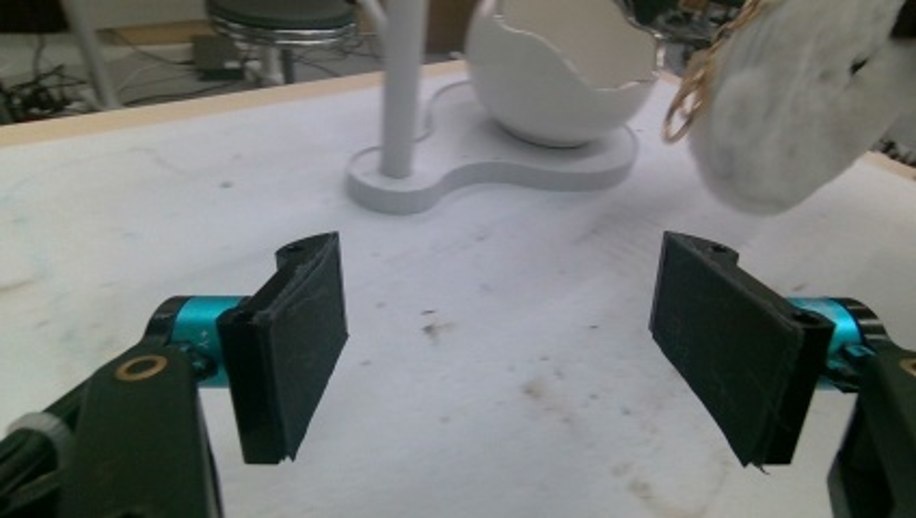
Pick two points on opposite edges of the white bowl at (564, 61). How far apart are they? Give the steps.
Real span: about 12.9 cm
Opposite edges: (469, 73), (655, 73)
Span in the image = 655 - 469 = 186 px
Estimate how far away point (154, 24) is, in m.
1.550
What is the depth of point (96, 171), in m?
0.265
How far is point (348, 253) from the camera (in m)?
0.243
